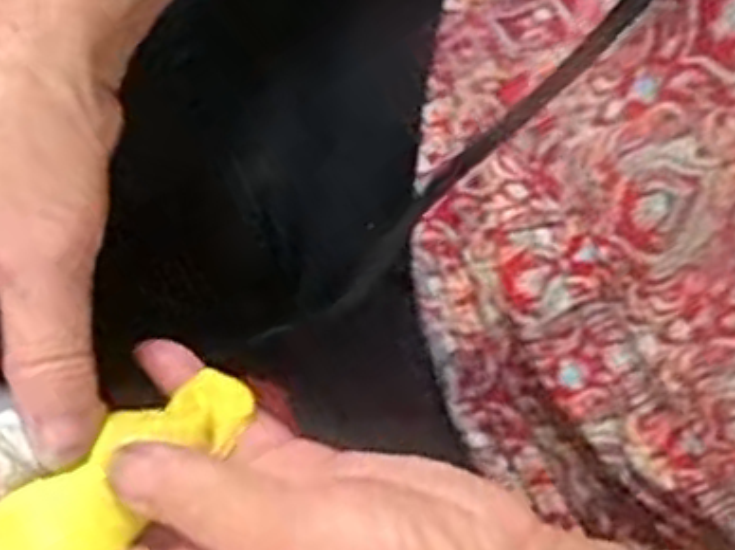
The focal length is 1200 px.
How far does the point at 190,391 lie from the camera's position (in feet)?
1.131

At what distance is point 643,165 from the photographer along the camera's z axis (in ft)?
1.019

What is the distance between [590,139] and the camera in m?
0.329

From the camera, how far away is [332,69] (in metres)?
0.450

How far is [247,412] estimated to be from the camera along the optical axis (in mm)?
344

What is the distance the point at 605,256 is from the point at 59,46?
0.510 feet

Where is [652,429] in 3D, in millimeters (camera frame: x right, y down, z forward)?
(80, 43, 339)

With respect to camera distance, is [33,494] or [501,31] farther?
[501,31]

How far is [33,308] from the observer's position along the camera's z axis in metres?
0.298

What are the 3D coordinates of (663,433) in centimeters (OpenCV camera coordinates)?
(8.3, 4.4, 33.7)

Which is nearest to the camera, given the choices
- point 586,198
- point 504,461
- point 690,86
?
point 690,86

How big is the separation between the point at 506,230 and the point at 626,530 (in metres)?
0.098

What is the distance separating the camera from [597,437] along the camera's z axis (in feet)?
1.155

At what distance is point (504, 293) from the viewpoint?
370mm

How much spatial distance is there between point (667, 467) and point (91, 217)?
173 mm

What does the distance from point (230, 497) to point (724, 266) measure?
0.132m

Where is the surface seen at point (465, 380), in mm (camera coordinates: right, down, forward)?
(32, 35, 395)

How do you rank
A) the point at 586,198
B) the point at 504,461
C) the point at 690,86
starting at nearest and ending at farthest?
1. the point at 690,86
2. the point at 586,198
3. the point at 504,461

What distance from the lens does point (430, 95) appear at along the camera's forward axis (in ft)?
1.367

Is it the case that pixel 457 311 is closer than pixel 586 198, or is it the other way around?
pixel 586 198

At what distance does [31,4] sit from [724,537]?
0.775 feet

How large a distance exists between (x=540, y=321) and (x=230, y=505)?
0.114m
